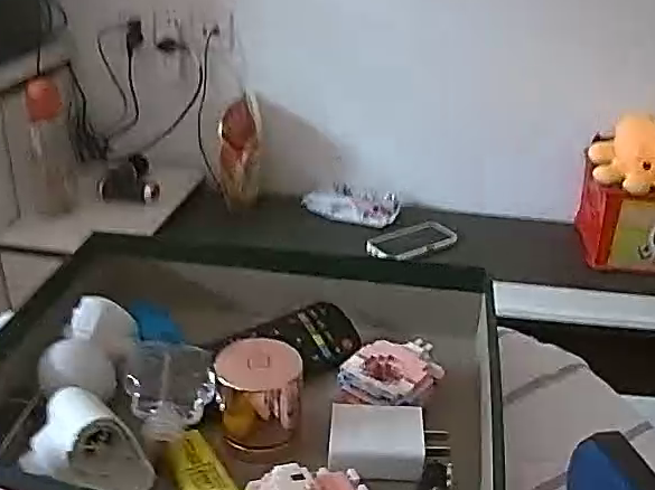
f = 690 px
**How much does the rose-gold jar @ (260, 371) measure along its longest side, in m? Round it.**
0.06m

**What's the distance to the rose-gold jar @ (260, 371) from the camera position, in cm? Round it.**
34cm

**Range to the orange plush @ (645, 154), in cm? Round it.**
106cm

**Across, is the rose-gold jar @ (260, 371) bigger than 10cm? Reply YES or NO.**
NO

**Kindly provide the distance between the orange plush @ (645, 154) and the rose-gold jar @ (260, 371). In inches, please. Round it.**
39in

